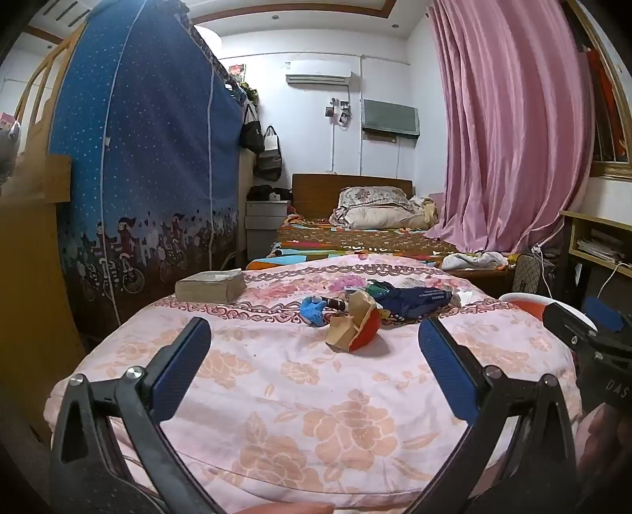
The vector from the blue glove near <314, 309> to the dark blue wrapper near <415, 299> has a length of 129 mm.
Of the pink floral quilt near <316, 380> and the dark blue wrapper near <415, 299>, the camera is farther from the dark blue wrapper.
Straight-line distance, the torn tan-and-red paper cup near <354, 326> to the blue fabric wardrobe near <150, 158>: 922 mm.
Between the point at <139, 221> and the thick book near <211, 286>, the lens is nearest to the thick book near <211, 286>.
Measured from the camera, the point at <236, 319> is 289 mm away.
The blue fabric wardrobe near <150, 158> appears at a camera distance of 724 mm.
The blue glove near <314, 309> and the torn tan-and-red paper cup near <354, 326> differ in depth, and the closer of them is the torn tan-and-red paper cup.
